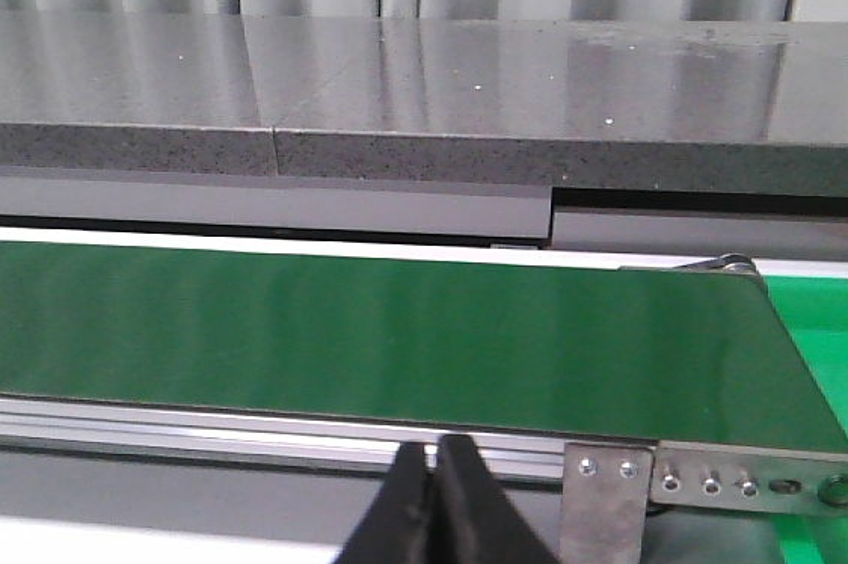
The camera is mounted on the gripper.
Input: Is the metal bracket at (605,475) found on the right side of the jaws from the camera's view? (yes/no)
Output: Yes
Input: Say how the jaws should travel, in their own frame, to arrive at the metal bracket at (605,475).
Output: 6.6 cm right, 10.1 cm down, 15.4 cm forward
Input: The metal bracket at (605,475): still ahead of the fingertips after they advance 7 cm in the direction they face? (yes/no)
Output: Yes
